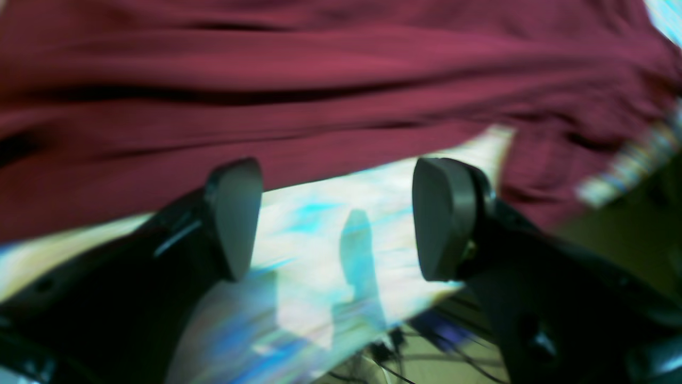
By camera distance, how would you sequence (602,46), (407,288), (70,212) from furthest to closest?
(602,46), (407,288), (70,212)

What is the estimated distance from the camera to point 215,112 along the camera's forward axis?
0.558 feet

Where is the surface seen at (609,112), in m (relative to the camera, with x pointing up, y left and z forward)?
(0.084, -0.266, 0.290)

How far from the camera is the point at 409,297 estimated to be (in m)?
0.196

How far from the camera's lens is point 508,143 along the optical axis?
250mm

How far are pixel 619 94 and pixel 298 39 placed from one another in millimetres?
333

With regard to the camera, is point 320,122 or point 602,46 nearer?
point 320,122

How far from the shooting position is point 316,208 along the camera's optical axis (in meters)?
0.185

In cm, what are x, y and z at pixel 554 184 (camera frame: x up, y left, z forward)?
(0.9, -18.9, 26.1)

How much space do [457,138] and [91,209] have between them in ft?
0.792

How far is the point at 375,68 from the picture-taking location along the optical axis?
20.2 centimetres

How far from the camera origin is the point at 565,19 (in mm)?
278

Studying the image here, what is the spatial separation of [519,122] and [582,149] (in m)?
0.084

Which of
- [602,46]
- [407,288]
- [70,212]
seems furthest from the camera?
[602,46]

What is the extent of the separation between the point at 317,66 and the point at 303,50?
0.53 inches

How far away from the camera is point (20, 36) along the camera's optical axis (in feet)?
0.482

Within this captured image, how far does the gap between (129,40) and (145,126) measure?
4.9cm

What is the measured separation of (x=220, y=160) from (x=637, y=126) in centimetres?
41.3

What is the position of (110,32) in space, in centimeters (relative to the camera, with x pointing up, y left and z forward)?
(9.0, 13.1, 15.7)

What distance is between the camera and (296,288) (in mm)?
175

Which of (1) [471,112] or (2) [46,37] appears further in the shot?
(1) [471,112]

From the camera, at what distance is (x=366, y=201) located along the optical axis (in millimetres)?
196

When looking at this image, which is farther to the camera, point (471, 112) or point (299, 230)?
point (471, 112)
